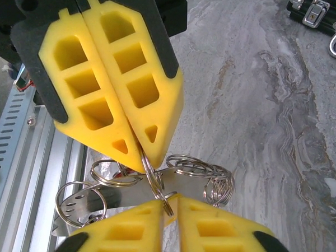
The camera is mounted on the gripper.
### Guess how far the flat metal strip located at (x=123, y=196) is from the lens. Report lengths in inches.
5.1 in

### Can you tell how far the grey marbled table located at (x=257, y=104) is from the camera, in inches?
12.1 in

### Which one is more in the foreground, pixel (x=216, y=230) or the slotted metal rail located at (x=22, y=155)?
Pixel (x=216, y=230)

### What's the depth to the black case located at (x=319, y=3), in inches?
13.2 in

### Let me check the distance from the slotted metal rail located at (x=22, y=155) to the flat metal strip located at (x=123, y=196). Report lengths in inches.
9.2 in

